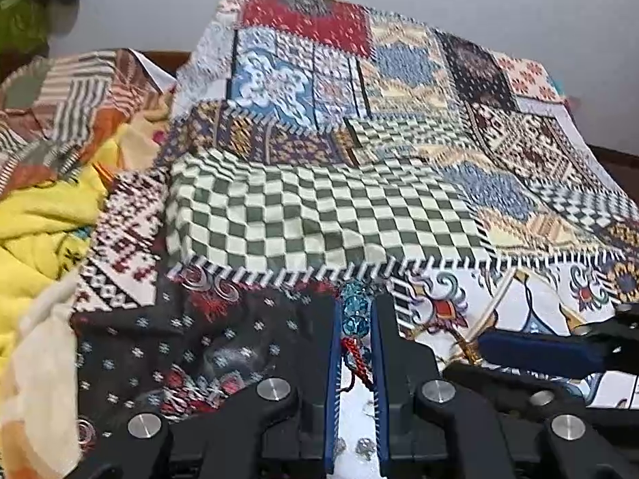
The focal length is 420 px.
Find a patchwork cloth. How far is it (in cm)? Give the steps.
Position in the image: (259, 218)
Edges: (167, 207), (479, 225)
Size in the image = √((479 − 167)² + (225 − 207)²) = 313 px
Real size ≈ 25.3 cm
Depth = focal length × real size / size in the image = 420 × 25.3 / 313 = 33.9 cm
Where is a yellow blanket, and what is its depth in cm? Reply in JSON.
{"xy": [32, 236], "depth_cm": 31.5}
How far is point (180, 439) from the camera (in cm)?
6.5
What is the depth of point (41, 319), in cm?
23.5
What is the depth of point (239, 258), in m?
0.292
